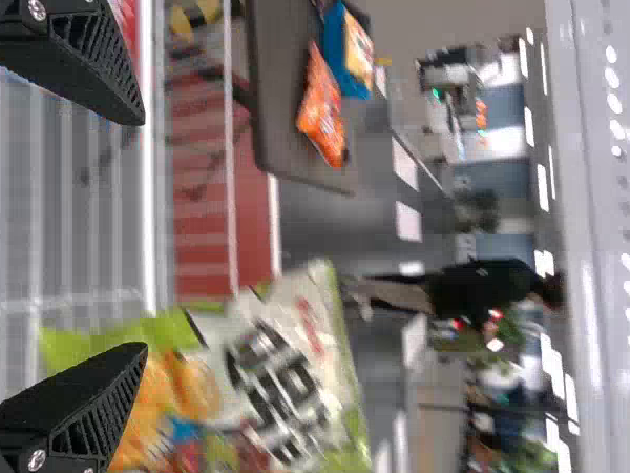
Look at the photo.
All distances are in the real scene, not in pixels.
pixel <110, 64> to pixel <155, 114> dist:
31.2 cm
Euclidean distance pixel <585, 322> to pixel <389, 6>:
172.1 cm
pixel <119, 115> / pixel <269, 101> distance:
89.3 cm
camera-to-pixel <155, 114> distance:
41.0 cm
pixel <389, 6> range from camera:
165.2 cm
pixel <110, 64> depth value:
12.2 cm
